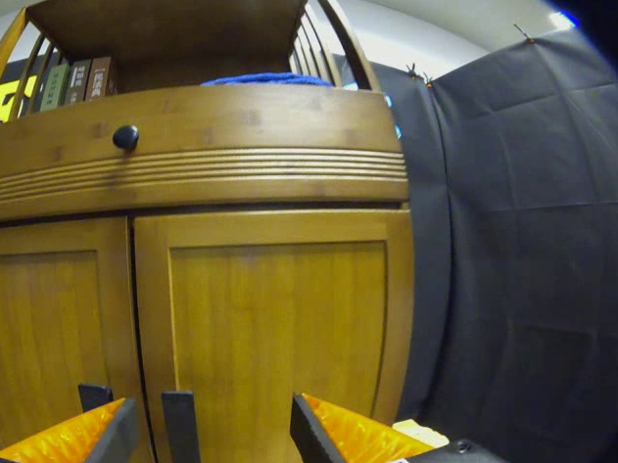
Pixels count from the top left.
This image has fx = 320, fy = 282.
The camera sees the surface at (310,132) at a depth of 11.8 in.
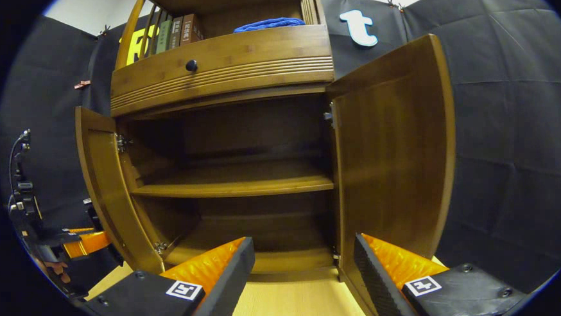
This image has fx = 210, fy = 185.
The camera sees the wooden shoe cabinet near (221,72) at a depth of 14.2 in.
